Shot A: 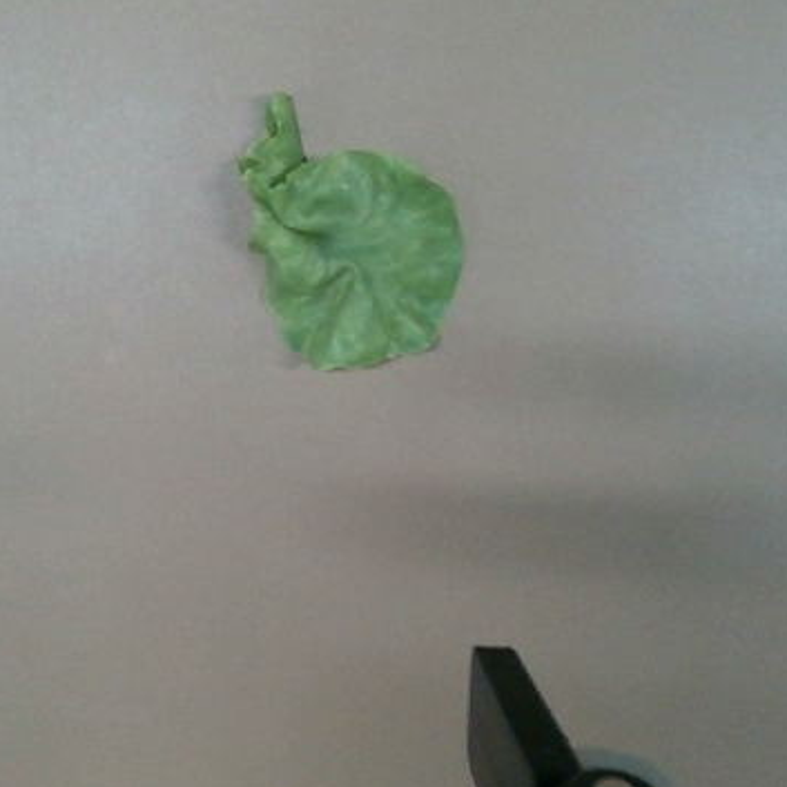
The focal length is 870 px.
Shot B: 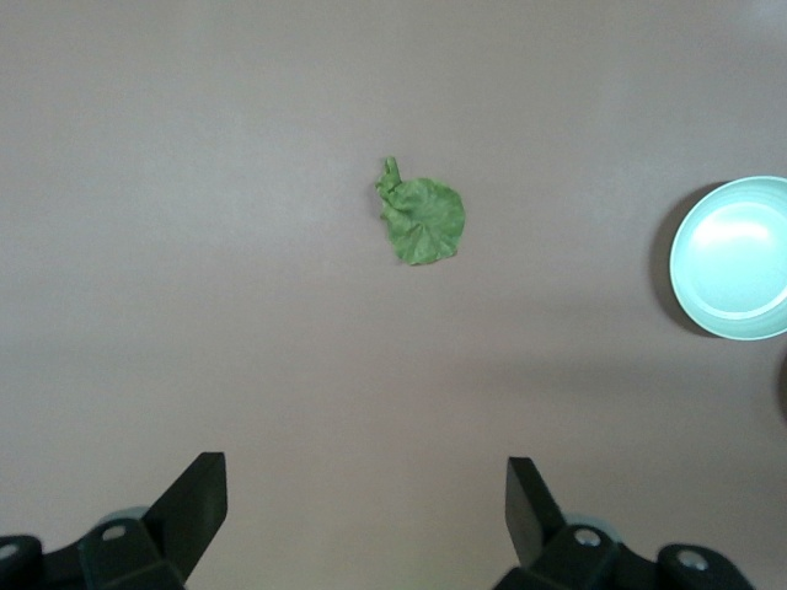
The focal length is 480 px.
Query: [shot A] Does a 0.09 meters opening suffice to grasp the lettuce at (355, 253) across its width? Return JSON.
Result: {"answer": false}
